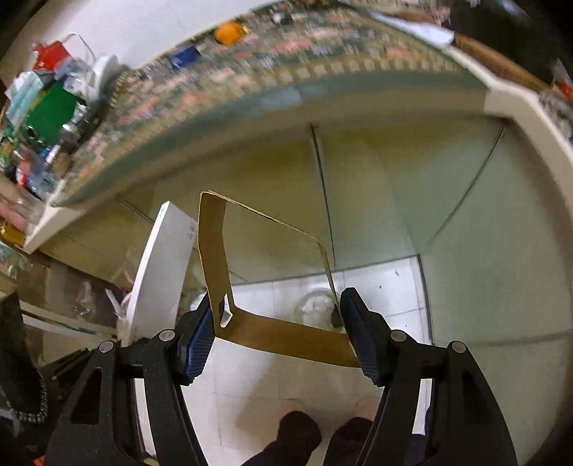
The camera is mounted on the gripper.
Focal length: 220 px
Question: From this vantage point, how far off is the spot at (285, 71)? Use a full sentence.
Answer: Measured from the camera, the spot at (285, 71) is 0.172 m away.

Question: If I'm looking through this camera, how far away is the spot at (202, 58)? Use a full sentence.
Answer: Judging by eye, the spot at (202, 58) is 0.305 m from the camera.

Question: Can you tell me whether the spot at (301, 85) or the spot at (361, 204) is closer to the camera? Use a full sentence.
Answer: Between the spot at (301, 85) and the spot at (361, 204), the one that comes first in depth is the spot at (301, 85).

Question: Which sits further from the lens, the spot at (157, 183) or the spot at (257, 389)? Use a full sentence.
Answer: Between the spot at (157, 183) and the spot at (257, 389), the one that lies farther from the camera is the spot at (257, 389).

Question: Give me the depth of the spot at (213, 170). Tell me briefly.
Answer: The spot at (213, 170) sits 0.267 m from the camera.

